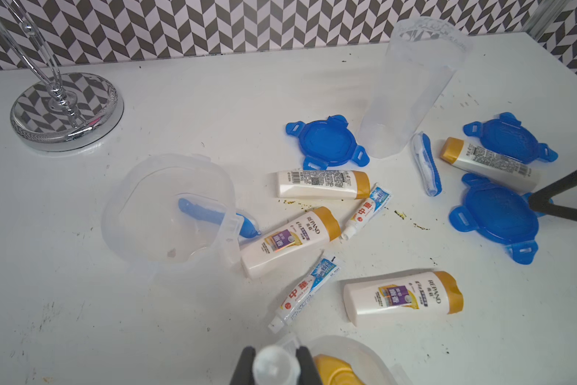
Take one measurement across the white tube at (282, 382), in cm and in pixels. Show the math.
Actual size ≈ 1.2 cm
Edges: (254, 382), (298, 382)
Size in pixels = 298 - 254 = 44 px
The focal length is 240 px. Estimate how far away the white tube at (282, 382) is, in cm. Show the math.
Distance from the camera = focal length * actual size / size in pixels = 240 * 1.2 / 44 = 6.5 cm
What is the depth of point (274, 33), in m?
0.492
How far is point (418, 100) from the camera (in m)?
0.293
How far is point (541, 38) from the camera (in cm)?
58.4
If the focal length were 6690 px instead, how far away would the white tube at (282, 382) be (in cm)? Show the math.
Distance from the camera = focal length * actual size / size in pixels = 6690 * 1.2 / 44 = 182.5 cm
